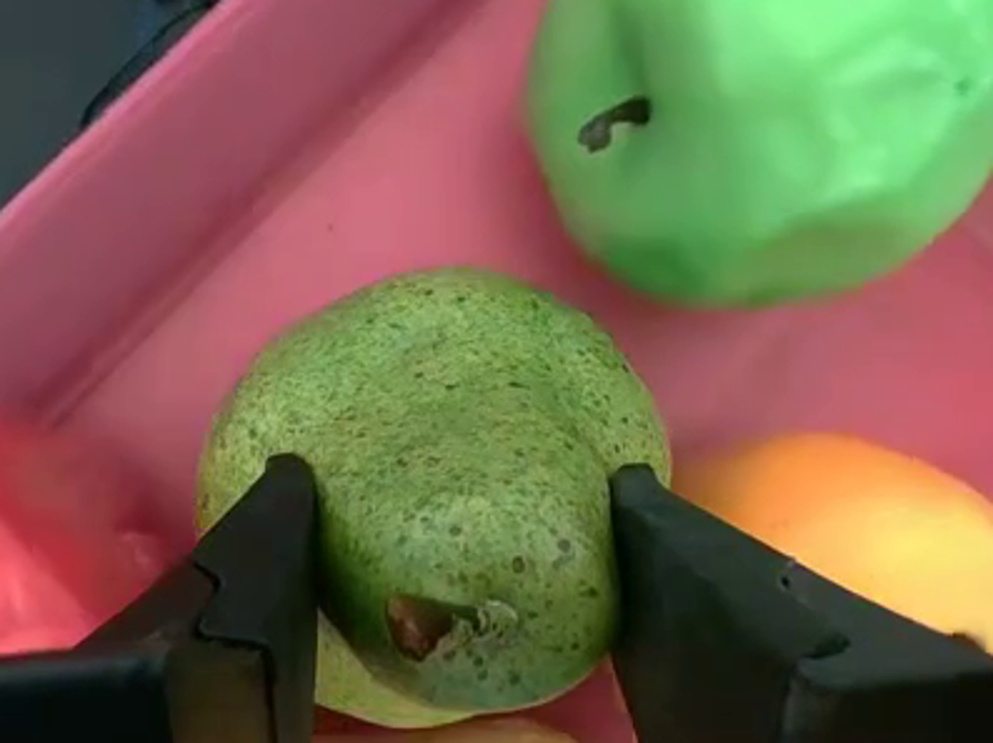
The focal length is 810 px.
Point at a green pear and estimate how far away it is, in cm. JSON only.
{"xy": [456, 401], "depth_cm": 9.2}
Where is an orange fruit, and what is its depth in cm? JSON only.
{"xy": [846, 504], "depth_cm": 11.4}
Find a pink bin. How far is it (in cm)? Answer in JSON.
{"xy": [306, 163], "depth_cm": 17.3}
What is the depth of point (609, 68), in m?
0.131
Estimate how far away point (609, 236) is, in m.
0.140
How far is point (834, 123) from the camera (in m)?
0.108
